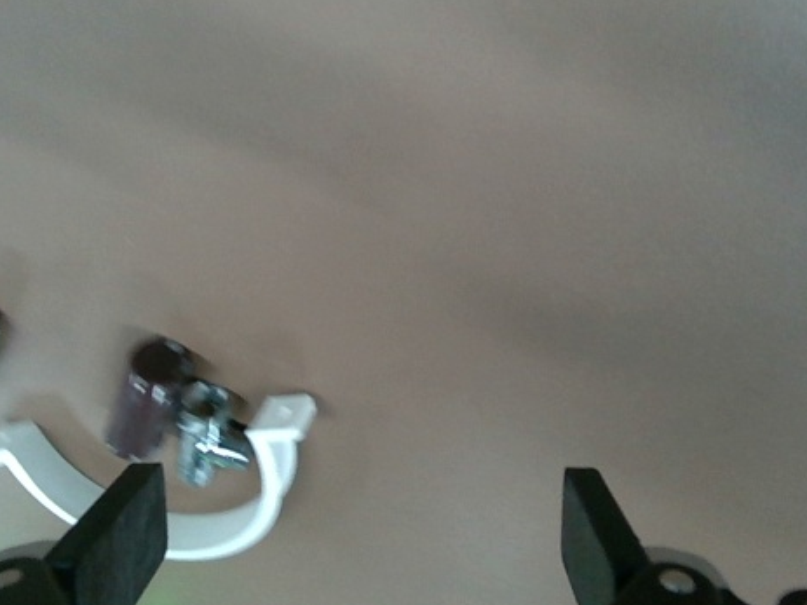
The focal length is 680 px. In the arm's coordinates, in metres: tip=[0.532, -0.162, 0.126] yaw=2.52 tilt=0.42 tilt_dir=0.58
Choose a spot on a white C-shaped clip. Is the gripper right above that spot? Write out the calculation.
White C-shaped clip: pixel (217, 536)
Going straight down, the gripper lands at: (430, 252)
Offset right in the image ≈ -0.118 m
Offset up in the image ≈ -0.180 m
Image right, in the arm's axes = (cos(yaw), sin(yaw)) = (cos(2.52), sin(2.52)) = (-0.813, 0.582)
Image up, in the arm's axes = (-sin(yaw), cos(yaw)) = (-0.582, -0.813)
Move = offset right × image right + offset up × image up = -0.118 × (-0.813, 0.582) + (-0.180) × (-0.582, -0.813) = (0.201, 0.078) m
New position = tip + move = (0.532, -0.162) + (0.201, 0.078) = (0.733, -0.084) m
Distance to move = √(0.201² + 0.078²) = 0.216 m
Lined up (within 0.02 m)? 0.216 ≥ 0.02, so no
